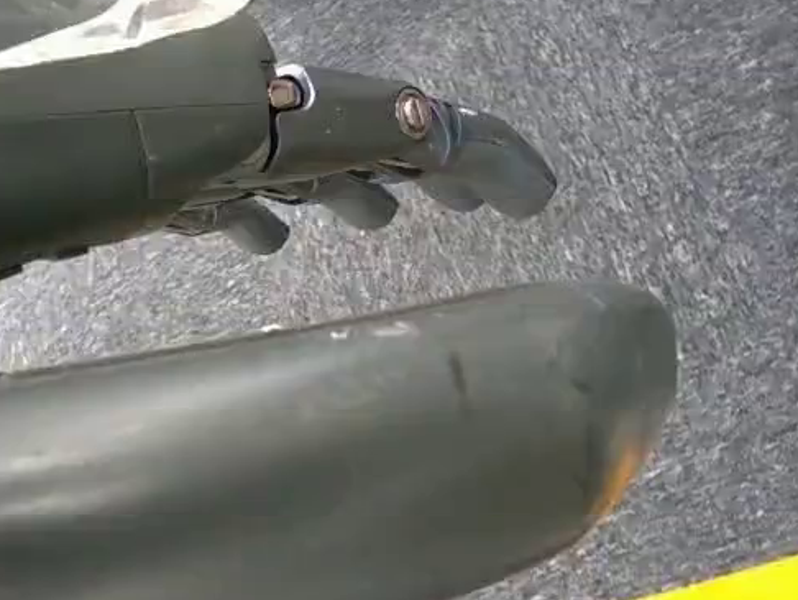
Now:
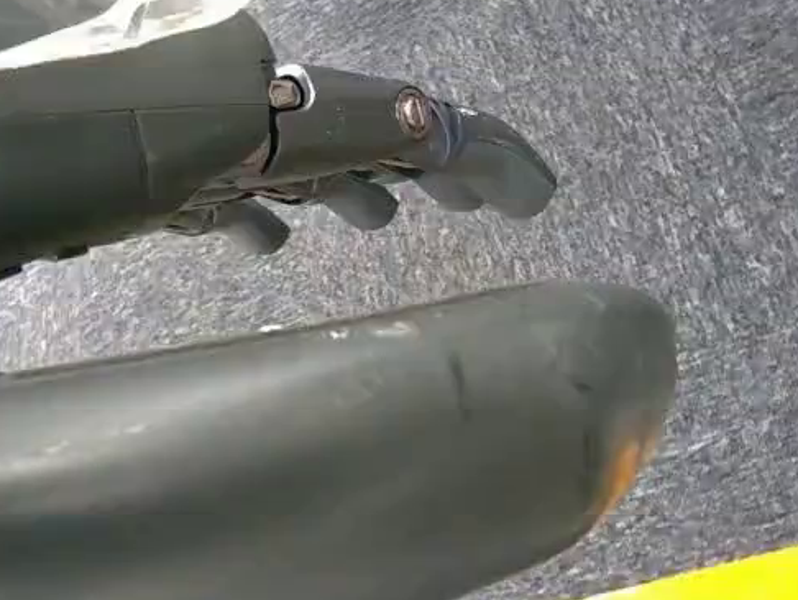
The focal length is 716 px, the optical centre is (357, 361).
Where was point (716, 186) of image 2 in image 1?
[665, 222]
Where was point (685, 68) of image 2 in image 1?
[633, 109]
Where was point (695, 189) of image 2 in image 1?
[645, 225]
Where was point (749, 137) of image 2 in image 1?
[695, 175]
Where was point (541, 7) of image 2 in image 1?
[497, 49]
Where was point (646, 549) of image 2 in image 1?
[606, 576]
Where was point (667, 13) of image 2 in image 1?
[615, 57]
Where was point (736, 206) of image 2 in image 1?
[684, 241]
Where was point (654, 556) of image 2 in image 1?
[614, 582]
